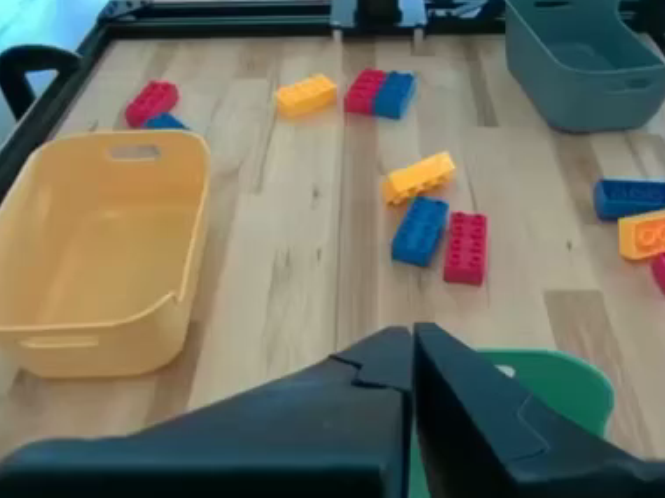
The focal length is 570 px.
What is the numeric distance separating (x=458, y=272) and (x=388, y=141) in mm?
200

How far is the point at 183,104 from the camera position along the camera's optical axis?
650 millimetres

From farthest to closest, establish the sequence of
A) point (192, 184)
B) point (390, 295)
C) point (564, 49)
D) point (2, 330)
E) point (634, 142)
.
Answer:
point (564, 49) > point (634, 142) > point (192, 184) > point (390, 295) > point (2, 330)

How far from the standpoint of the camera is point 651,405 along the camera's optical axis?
37.0 centimetres

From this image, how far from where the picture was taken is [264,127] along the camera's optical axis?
61.4 cm

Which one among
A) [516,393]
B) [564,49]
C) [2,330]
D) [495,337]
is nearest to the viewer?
[516,393]

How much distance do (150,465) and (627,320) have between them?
450 millimetres

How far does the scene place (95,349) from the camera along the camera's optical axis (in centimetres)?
36.8

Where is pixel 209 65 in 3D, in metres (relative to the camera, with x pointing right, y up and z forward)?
(-0.151, 0.227, 0.709)

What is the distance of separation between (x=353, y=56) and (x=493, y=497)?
2.319 ft

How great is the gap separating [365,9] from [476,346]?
509 millimetres

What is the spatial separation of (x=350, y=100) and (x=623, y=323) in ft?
1.173

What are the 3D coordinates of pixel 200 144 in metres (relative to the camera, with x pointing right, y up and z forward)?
(-0.106, 0.085, 0.467)

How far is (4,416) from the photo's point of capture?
0.391 m

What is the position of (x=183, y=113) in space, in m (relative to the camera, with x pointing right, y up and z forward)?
(-0.165, 0.151, 0.639)

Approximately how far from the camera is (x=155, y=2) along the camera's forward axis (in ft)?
2.636

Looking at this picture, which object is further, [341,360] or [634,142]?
[634,142]

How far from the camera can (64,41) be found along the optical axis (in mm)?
2510

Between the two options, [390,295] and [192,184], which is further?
[192,184]

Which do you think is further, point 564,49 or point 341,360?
point 564,49

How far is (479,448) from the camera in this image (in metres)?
0.063

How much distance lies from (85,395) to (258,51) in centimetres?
49.0

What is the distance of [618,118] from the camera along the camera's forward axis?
0.564 m
